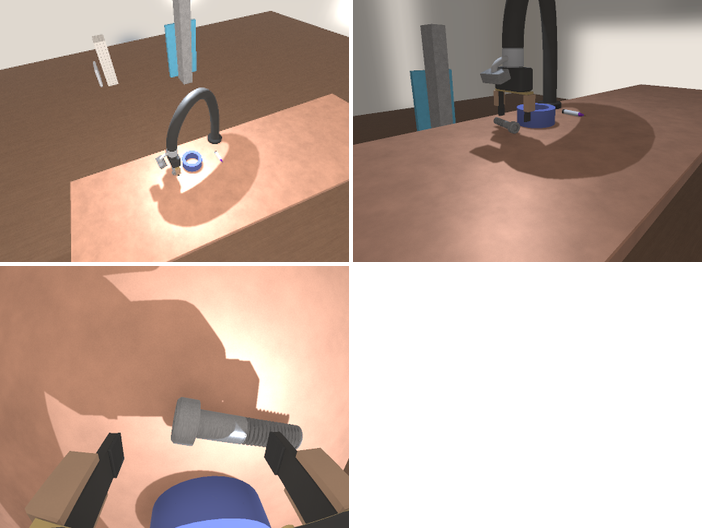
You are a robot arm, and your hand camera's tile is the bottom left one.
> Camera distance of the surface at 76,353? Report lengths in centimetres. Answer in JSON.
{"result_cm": 13.5}
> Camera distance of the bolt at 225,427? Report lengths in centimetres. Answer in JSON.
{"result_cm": 12.3}
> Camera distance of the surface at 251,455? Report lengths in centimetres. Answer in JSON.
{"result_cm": 15.8}
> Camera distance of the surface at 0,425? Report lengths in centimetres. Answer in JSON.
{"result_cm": 15.9}
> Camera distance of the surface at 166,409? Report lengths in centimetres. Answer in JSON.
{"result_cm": 14.6}
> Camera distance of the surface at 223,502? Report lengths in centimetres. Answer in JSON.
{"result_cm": 13.4}
